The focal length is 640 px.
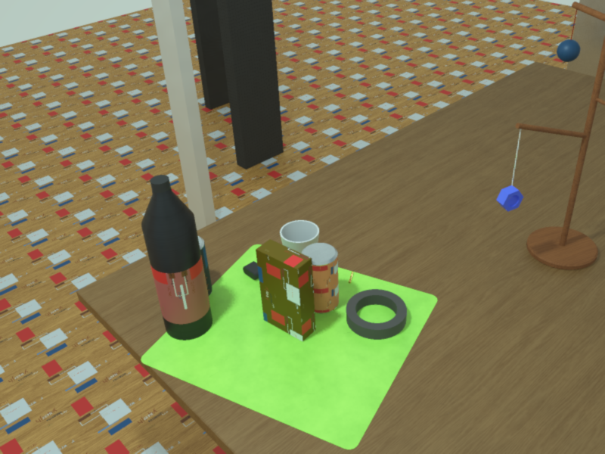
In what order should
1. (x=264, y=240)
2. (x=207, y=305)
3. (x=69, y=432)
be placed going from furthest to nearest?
(x=69, y=432) > (x=264, y=240) > (x=207, y=305)

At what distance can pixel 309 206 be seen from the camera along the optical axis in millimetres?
1503

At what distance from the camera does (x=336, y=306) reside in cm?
120.2

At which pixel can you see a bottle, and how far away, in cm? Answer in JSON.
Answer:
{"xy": [176, 262], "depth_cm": 105.7}

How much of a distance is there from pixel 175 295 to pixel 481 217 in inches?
28.29

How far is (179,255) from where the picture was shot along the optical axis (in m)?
1.051

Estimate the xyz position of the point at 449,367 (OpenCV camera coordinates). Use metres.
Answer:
(0.247, 0.236, 1.070)

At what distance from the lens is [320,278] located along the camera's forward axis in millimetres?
1142

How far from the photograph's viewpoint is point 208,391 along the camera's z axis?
1.053 metres

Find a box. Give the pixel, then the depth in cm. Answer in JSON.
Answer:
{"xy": [286, 289], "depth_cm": 109.0}

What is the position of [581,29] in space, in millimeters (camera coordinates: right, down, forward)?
(978, -694, 2235)

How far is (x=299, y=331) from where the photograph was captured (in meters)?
1.127

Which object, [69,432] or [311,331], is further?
[69,432]

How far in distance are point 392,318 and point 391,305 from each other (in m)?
0.053

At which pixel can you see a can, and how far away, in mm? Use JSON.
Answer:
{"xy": [324, 276], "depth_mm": 1140}

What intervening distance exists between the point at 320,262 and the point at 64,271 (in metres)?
1.735

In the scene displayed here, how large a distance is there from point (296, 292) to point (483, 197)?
2.079 ft

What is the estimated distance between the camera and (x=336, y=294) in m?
1.186

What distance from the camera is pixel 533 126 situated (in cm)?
110.6

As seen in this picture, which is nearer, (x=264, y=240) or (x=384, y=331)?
(x=384, y=331)
